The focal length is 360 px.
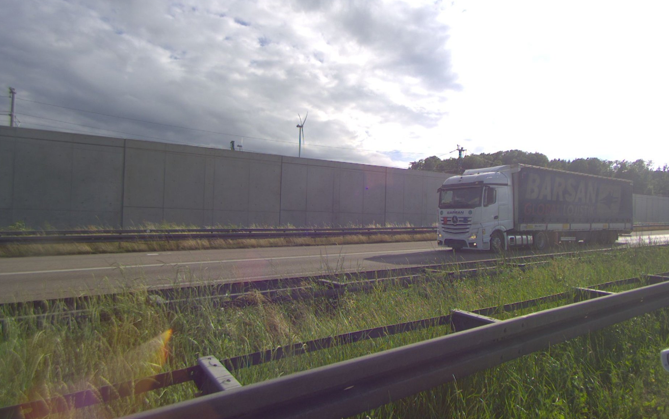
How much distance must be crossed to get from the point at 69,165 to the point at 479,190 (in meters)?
22.4

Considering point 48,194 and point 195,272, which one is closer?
point 195,272

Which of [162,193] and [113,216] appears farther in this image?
[162,193]

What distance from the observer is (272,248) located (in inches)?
640

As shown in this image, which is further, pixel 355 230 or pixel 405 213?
pixel 405 213

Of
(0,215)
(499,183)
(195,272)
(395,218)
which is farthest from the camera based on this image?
(395,218)

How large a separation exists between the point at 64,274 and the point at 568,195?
22430 mm

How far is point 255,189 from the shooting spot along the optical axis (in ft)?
82.6

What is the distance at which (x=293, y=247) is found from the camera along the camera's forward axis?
55.2 feet

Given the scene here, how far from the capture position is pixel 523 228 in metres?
19.6

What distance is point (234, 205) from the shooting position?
24.3 m

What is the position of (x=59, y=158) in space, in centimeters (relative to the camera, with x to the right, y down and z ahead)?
(-1492, -266, 1922)

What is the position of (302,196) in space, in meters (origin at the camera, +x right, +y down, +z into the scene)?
(-2.45, -0.94, 27.19)

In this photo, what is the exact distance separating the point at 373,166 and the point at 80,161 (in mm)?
20800

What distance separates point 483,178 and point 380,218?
14.6 meters

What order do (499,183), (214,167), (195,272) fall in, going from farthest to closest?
1. (214,167)
2. (499,183)
3. (195,272)

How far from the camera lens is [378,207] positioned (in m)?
31.1

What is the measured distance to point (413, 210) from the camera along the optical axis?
110ft

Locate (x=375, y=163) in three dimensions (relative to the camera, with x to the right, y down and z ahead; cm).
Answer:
(354, -386, 3098)

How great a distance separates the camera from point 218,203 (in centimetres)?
2378

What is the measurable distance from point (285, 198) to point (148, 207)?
29.8 feet

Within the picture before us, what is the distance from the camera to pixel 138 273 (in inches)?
351

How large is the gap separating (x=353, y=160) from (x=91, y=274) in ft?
75.3
